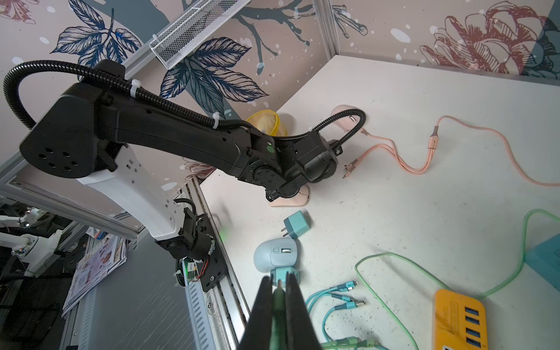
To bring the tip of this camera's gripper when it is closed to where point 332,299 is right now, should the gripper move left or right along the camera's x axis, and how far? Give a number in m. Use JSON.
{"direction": "right", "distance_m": 0.095}

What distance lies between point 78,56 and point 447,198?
850mm

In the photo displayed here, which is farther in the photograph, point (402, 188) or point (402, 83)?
point (402, 83)

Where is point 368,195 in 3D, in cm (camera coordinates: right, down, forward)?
(19.1, 4.5, 41.8)

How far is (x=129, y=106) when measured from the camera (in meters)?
0.221

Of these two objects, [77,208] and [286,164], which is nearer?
[286,164]

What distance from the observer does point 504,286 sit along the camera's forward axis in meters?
0.267

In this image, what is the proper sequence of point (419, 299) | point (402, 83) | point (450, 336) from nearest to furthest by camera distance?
point (450, 336) < point (419, 299) < point (402, 83)

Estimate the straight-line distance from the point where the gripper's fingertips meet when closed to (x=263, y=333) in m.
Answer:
0.034

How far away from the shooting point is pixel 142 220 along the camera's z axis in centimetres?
36.7

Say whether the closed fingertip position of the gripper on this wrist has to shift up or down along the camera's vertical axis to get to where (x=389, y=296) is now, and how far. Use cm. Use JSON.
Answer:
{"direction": "down", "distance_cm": 13.5}

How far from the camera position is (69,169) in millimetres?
240

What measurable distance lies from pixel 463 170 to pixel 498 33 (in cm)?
30.5

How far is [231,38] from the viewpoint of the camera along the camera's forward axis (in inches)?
24.36

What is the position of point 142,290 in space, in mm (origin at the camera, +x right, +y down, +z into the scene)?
(-391, 317, 566)

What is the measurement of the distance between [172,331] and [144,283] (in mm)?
195

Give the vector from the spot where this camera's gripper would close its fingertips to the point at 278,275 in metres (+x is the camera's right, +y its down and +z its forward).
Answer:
(-0.001, 0.131, 0.276)

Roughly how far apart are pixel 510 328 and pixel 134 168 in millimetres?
562

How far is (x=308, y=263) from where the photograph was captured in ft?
1.317

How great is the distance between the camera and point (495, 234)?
298mm

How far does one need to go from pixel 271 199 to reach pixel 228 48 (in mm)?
503

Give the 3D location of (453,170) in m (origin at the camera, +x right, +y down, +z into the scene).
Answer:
(0.329, -0.004, 0.369)

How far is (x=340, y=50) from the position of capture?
2.588 feet

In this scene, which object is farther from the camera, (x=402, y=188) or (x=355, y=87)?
(x=355, y=87)

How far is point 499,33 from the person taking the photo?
0.415 m

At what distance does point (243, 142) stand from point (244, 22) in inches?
20.21

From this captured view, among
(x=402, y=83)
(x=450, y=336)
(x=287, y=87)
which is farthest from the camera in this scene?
(x=287, y=87)
